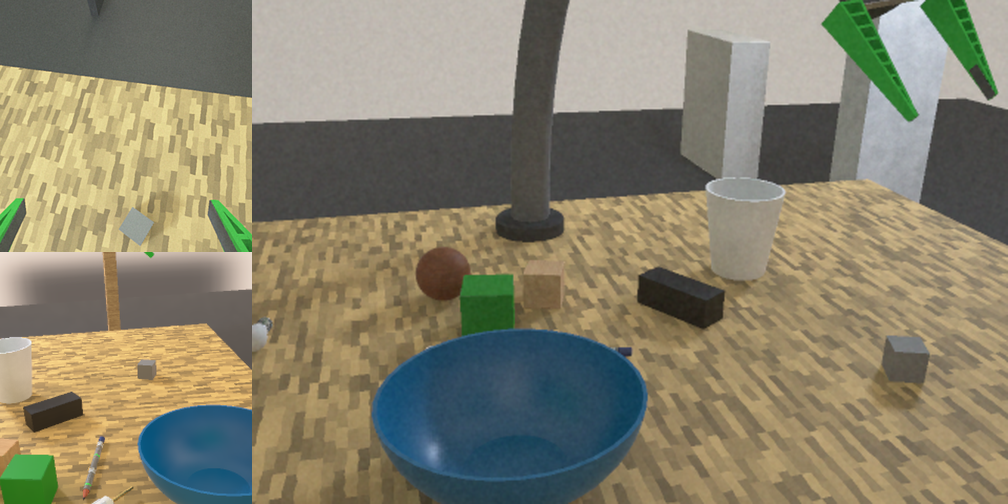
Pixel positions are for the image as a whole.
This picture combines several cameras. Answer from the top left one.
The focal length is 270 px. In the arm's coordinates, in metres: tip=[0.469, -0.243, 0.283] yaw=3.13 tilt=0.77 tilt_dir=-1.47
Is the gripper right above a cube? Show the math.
Cube: pixel (136, 226)
Going straight down, the gripper lands at: (136, 224)
Gap right in the image ~ -0.001 m
Gap up in the image ~ -0.002 m
Image right, in the arm's axes = (cos(yaw), sin(yaw)) = (cos(3.13), sin(3.13)) = (-1.000, 0.012)
Image up, in the arm's axes = (-sin(yaw), cos(yaw)) = (-0.012, -1.000)
Move = gap right * image right + gap up * image up = -0.001 * (-1.000, 0.012) + (-0.002) * (-0.012, -1.000) = (0.001, 0.002) m
Target = tip + move = (0.469, -0.243) + (0.001, 0.002) = (0.470, -0.241) m
Length of the move = sqrt(0.001**2 + 0.002**2) = 0.002 m
Lined up (within 0.02 m)? 0.002 < 0.02, so yes
